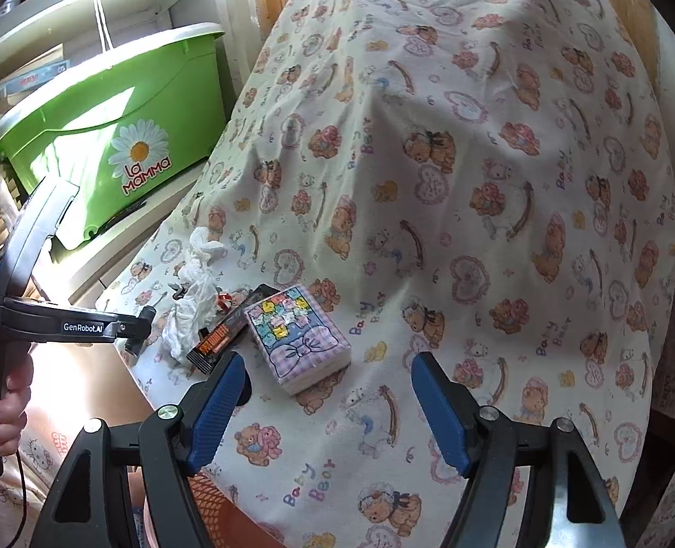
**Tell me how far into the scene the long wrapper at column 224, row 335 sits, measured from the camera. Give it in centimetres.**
21.1

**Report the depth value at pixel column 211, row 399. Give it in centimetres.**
7.7

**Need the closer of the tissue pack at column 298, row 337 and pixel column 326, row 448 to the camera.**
pixel column 326, row 448

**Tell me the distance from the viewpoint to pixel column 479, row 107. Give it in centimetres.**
16.1

